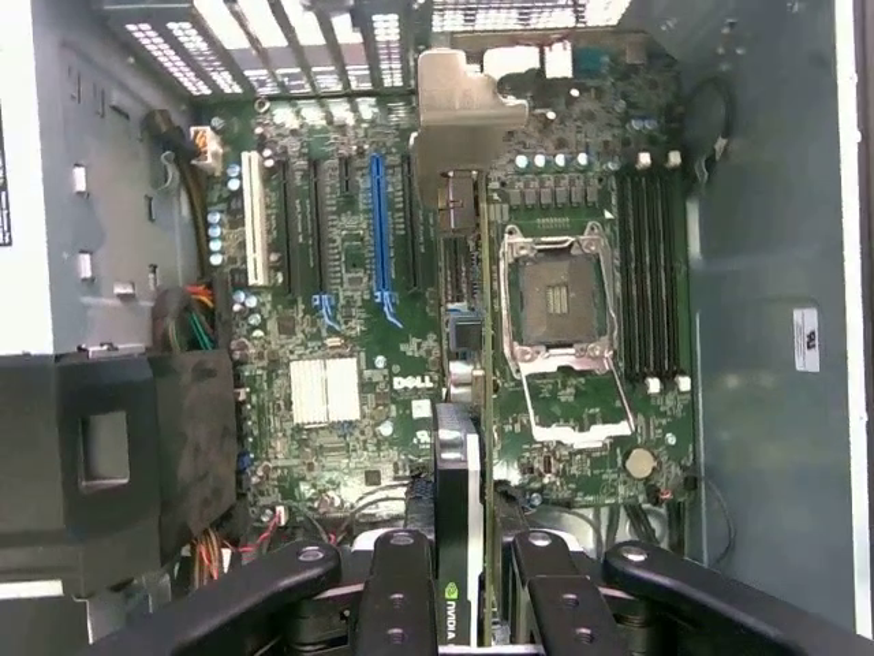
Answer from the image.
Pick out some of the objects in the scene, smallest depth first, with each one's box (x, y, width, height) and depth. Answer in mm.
white expansion slot: [242, 152, 27, 135], 345 mm
blue expansion slot: [370, 153, 31, 174], 345 mm
black memory slot: [401, 154, 21, 136], 354 mm
black memory slot: [277, 161, 23, 136], 357 mm
black memory slot: [309, 160, 20, 132], 357 mm
green motherboard: [209, 45, 485, 469], 360 mm
black memory slot: [640, 174, 20, 199], 361 mm
black memory slot: [617, 175, 22, 202], 362 mm
black memory slot: [661, 172, 19, 201], 362 mm
silver CPU socket: [498, 221, 136, 227], 362 mm
black memory slot: [627, 175, 19, 205], 362 mm
black memory slot: [650, 174, 22, 202], 362 mm
black memory slot: [632, 174, 21, 202], 362 mm

